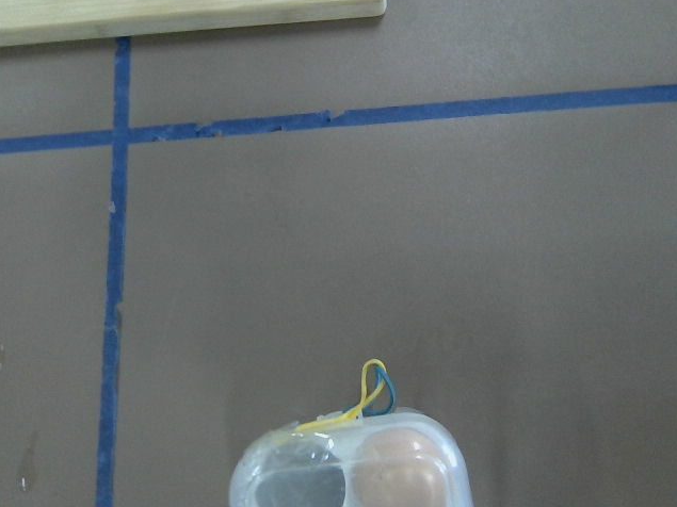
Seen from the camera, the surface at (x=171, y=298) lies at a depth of 29 centimetres.
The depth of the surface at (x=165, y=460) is 27 centimetres.
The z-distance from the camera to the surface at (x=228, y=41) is 31 centimetres.
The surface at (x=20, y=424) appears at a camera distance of 28 centimetres.
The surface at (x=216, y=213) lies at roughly 29 centimetres from the camera.
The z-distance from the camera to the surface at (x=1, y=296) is 30 centimetres.
